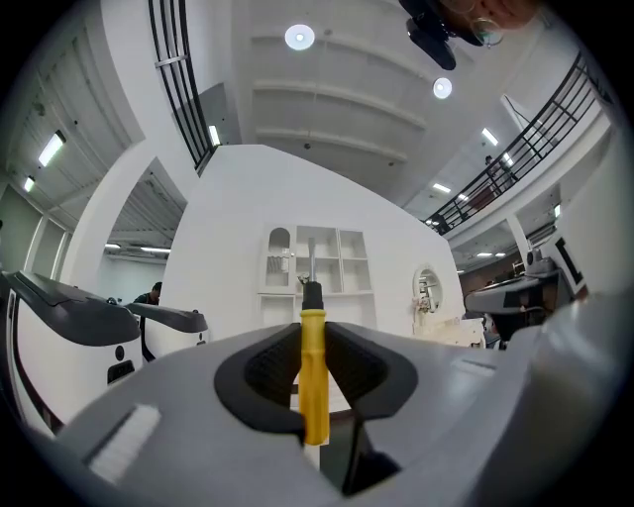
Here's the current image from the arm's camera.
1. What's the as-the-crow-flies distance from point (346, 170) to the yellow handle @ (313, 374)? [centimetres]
~626 cm
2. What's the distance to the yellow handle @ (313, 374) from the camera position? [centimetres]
~9 cm
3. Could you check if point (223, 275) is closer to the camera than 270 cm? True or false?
true
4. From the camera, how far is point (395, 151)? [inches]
~174 in
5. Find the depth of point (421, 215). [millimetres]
~6022 mm
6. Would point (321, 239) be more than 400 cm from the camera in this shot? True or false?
false
